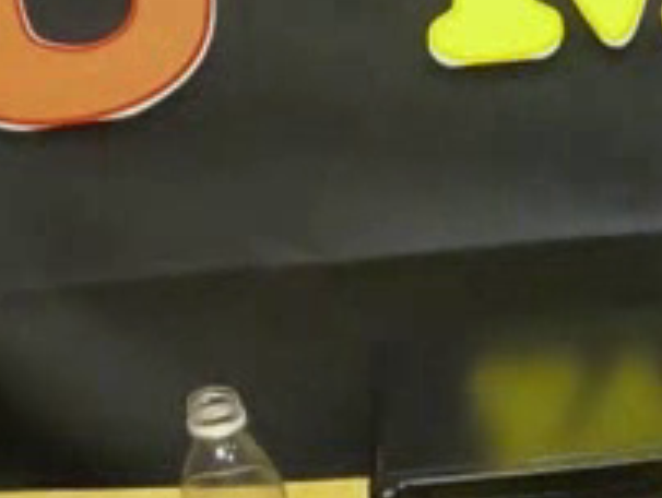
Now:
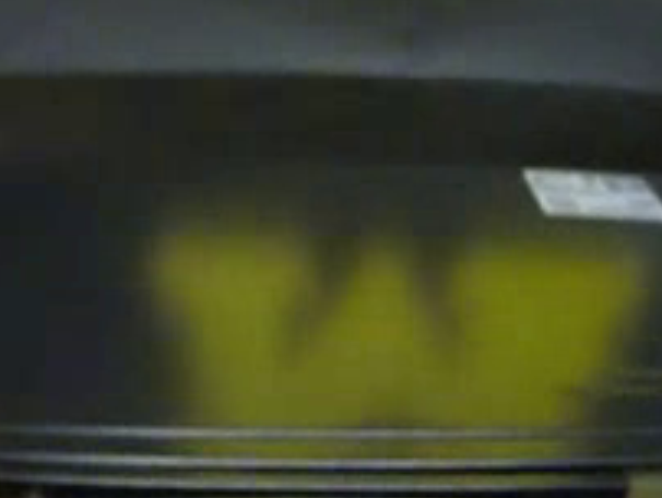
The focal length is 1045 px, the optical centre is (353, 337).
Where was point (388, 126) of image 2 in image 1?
[632, 264]
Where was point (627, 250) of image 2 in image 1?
out of view
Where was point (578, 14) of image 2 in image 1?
out of view
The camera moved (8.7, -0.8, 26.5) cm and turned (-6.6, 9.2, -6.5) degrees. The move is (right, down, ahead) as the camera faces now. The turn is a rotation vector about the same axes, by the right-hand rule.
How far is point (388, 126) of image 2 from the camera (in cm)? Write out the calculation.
Same point in image 1: (632, 264)
Lens distortion: too large to triangulate
Estimated depth: about 61.1 cm
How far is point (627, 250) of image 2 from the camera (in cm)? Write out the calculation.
Same point in image 1: out of view, so can't triangulate
Estimated depth: about 31.4 cm
